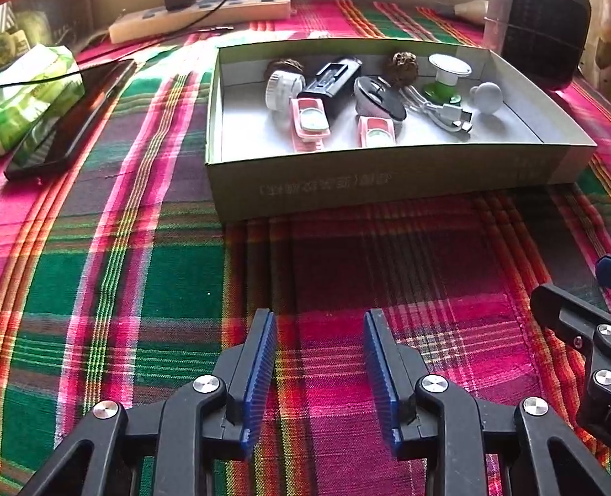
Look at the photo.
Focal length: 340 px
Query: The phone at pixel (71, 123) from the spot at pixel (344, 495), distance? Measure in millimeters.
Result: 313 millimeters
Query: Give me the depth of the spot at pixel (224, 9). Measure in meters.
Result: 0.343 meters
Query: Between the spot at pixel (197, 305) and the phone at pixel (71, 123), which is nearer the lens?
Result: The spot at pixel (197, 305)
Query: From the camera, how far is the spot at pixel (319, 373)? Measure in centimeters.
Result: 11.9 centimeters
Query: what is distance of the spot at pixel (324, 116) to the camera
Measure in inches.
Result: 6.9 inches
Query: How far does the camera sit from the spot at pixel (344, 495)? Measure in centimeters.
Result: 9.2 centimeters
